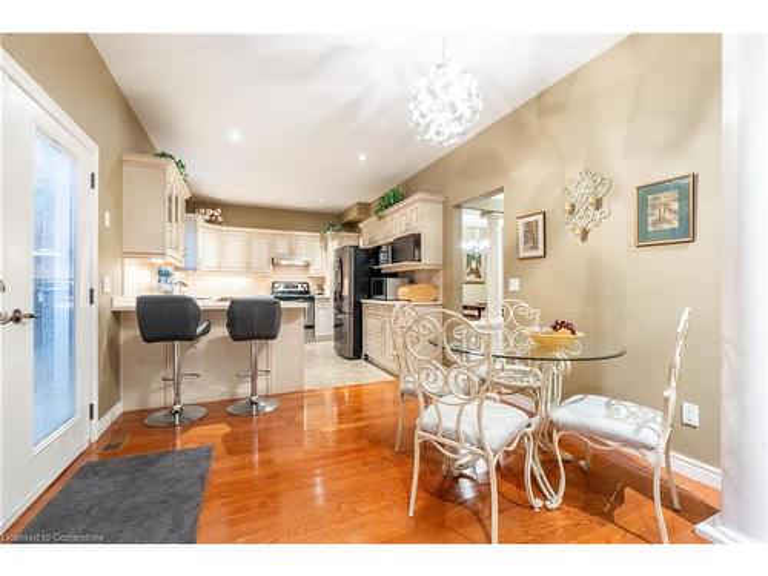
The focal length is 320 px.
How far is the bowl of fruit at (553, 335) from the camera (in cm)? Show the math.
Edges: (533, 344), (576, 326)
Physical size ~ 24.5 cm
Apparent size = sqrt((576 - 533)**2 + (344 - 326)**2) = 47 px
Depth = focal length * physical size / apparent size = 320 * 24.5 / 47 = 166.8 cm
